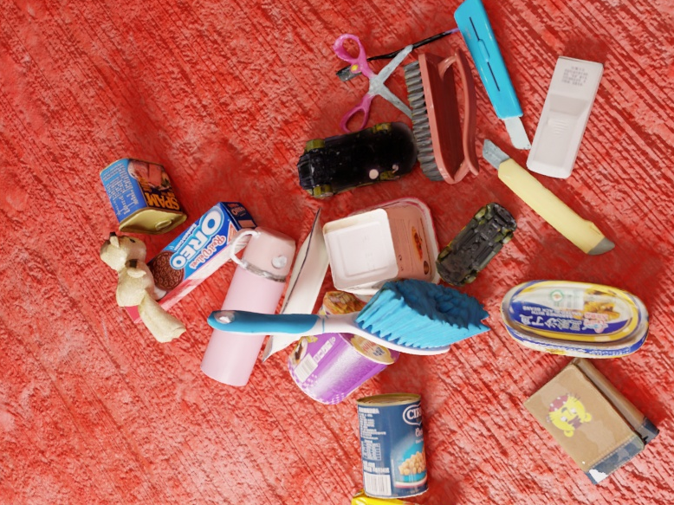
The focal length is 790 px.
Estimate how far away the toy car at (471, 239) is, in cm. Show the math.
Edge pixels: (507, 210), (444, 281)
Physical span parallel to the image plane ≈ 10.6 cm
Span in the image = sqrt((507 - 444)^2 + (281 - 210)^2) = 95 px
Distance from the camera = focal length * physical span / span in the image = 790 * 10.6 / 95 = 88.1 cm
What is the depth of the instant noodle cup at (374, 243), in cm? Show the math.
Edge pixels: (328, 262), (435, 234)
Physical span parallel to the image plane ≈ 12.5 cm
Span in the image = sqrt((435 - 328)^2 + (262 - 234)^2) = 111 px
Distance from the camera = focal length * physical span / span in the image = 790 * 12.5 / 111 = 89.0 cm
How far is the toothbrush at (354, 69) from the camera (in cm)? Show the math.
Edge pixels: (340, 79), (455, 28)
Physical span parallel to the image plane ≈ 14.7 cm
Span in the image = sqrt((455 - 340)^2 + (79 - 28)^2) = 126 px
Distance from the camera = focal length * physical span / span in the image = 790 * 14.7 / 126 = 92.2 cm
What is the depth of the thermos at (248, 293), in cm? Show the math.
Edge pixels: (269, 229), (223, 383)
Physical span parallel to the image plane ≈ 20.1 cm
Span in the image = sqrt((269 - 223)^2 + (383 - 229)^2) = 161 px
Distance from the camera = focal length * physical span / span in the image = 790 * 20.1 / 161 = 98.6 cm
